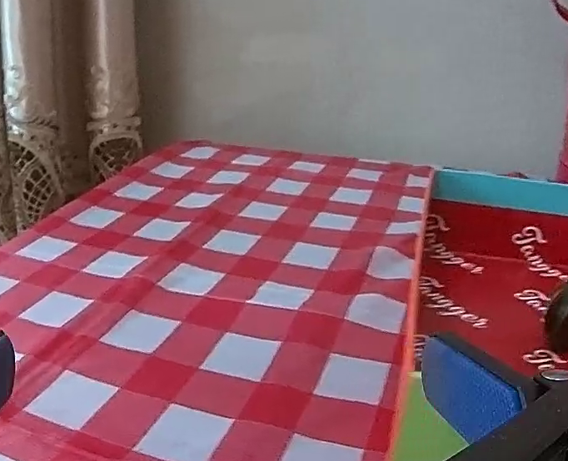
What is the depth value of the point at <506, 244>? Roughly is fine. Reply in plain English. The estimated depth of the point at <506, 244> from the camera is 0.41 metres.
Which is closer: the point at <154, 160>, the point at <249, 310>? Reply in plain English. Of the point at <154, 160> and the point at <249, 310>, the one in front from the camera's view is the point at <249, 310>.
Please identify which of the point at <460, 47> and the point at <244, 141> is nearest the camera. Reply in plain English. Weighing the point at <460, 47> against the point at <244, 141> for camera distance, the nearer is the point at <460, 47>.
